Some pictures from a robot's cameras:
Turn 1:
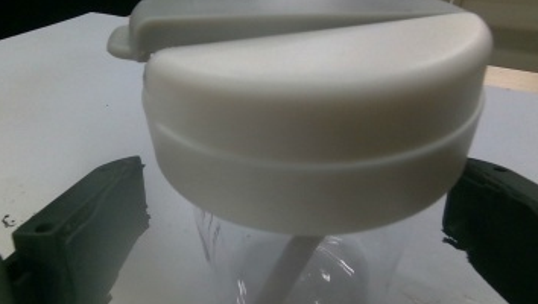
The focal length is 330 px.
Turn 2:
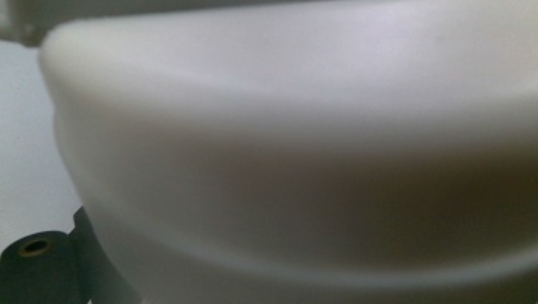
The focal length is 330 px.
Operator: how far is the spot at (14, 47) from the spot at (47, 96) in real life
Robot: 11.8 centimeters
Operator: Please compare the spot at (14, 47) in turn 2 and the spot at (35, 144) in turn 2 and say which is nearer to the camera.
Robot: the spot at (35, 144) in turn 2
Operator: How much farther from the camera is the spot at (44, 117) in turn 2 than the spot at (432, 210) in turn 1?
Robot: 4.1 centimeters
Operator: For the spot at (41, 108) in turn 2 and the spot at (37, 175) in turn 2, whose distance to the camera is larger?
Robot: the spot at (41, 108) in turn 2
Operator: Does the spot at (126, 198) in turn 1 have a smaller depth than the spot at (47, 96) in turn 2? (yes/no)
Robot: yes
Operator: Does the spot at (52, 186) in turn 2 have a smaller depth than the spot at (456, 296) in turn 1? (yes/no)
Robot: no
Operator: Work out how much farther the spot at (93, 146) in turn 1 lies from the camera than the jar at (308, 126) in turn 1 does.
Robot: 19.1 centimeters
